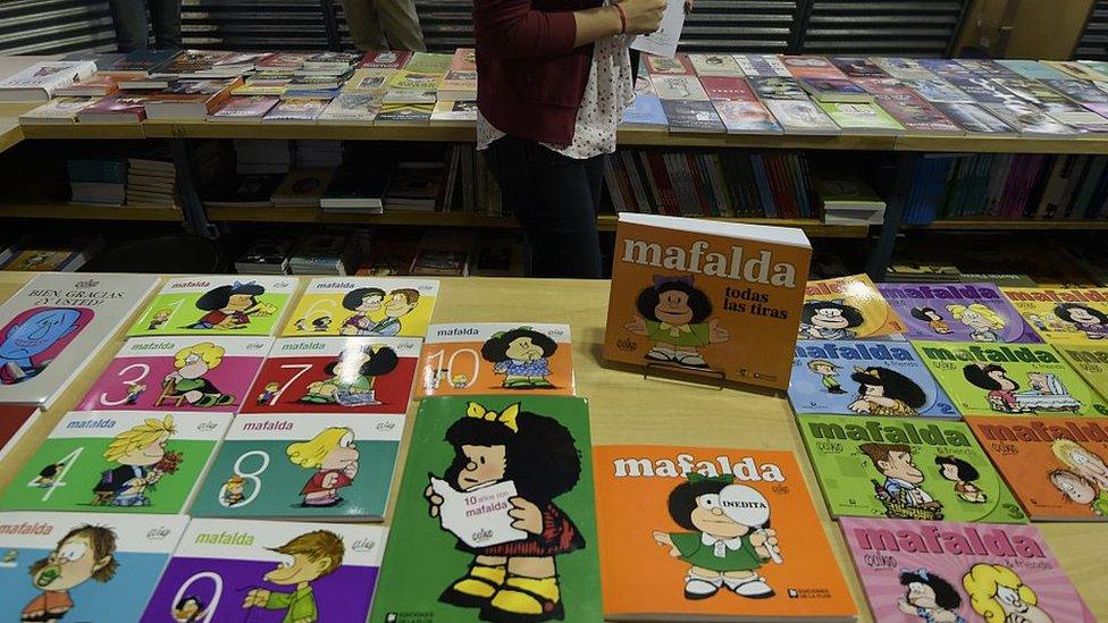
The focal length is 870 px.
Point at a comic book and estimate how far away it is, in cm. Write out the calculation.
Pixel: (713, 537)
Edge pixels: (597, 505), (845, 580)
Apparent size = √((845 − 597)² + (580 − 505)²) = 259 px
Actual size ≈ 25.2 cm
Distance = focal length × actual size / apparent size = 870 × 25.2 / 259 = 84.6 cm
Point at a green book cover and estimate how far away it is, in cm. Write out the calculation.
Pixel: (493, 514)
Edge pixels: (452, 621), (543, 396)
Apparent size = √((543 − 452)² + (621 − 396)²) = 243 px
Actual size ≈ 23.9 cm
Distance = focal length × actual size / apparent size = 870 × 23.9 / 243 = 85.6 cm
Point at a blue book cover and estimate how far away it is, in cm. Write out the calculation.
Pixel: (864, 380)
Edge pixels: (794, 371), (946, 394)
Apparent size = √((946 − 794)² + (394 − 371)²) = 154 px
Actual size ≈ 18.5 cm
Distance = focal length × actual size / apparent size = 870 × 18.5 / 154 = 104.5 cm
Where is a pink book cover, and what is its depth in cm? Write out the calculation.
Pixel: (178, 375)
Edge pixels: (85, 395), (265, 356)
Apparent size = √((265 − 85)² + (395 − 356)²) = 184 px
Actual size ≈ 21.7 cm
Distance = focal length × actual size / apparent size = 870 × 21.7 / 184 = 102.6 cm
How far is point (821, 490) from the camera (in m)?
0.909
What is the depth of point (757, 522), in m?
0.866
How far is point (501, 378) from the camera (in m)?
1.036
